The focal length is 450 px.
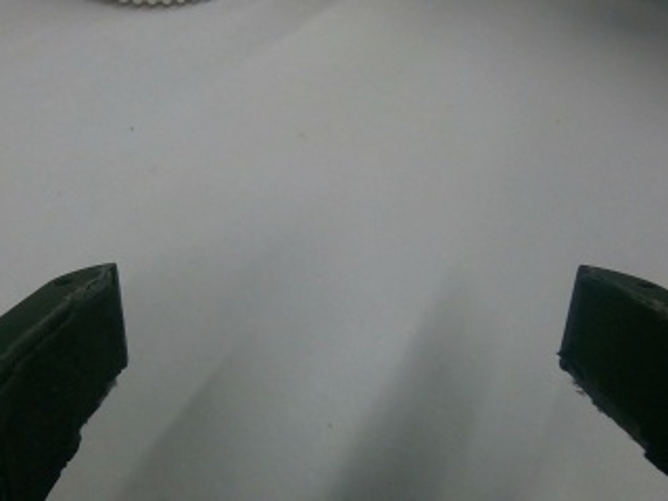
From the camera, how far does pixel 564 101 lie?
224mm

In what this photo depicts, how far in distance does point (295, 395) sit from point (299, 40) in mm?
175

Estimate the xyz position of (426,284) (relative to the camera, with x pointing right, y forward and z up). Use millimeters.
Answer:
(30, 152, -11)

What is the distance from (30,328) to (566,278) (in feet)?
0.52

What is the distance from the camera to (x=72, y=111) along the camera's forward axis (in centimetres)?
17.4

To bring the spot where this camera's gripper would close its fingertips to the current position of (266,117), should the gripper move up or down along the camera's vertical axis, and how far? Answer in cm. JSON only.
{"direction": "up", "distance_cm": 6.3}

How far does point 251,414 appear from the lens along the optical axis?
0.12 metres

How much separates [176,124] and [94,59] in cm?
5.8

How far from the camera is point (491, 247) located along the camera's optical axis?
0.17 meters

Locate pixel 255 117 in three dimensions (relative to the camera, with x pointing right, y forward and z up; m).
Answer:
(-0.033, 0.186, 0.055)

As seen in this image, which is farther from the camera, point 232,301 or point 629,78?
point 629,78

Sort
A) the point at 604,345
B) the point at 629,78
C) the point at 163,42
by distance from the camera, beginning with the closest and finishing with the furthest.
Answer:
the point at 604,345 → the point at 163,42 → the point at 629,78

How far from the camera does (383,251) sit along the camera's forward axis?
0.16m

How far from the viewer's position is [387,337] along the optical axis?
0.14 meters

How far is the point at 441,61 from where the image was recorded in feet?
0.75

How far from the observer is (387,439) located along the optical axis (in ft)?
0.40

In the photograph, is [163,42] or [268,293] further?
[163,42]

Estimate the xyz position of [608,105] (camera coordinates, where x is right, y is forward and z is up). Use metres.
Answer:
(0.132, 0.228, 0.070)

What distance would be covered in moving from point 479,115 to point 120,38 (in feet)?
0.56

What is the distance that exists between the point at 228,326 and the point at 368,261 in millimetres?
51

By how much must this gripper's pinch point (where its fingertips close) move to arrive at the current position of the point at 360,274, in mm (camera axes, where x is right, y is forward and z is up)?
(7, 37, 0)

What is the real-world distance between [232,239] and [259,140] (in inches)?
1.94

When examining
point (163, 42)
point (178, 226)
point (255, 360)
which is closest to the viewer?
point (255, 360)

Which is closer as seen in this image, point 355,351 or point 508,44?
point 355,351

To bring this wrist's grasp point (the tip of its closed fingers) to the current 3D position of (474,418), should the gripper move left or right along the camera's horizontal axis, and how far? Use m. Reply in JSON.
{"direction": "right", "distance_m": 0.037}

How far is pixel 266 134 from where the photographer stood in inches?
7.16

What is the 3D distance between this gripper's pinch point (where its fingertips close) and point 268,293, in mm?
36
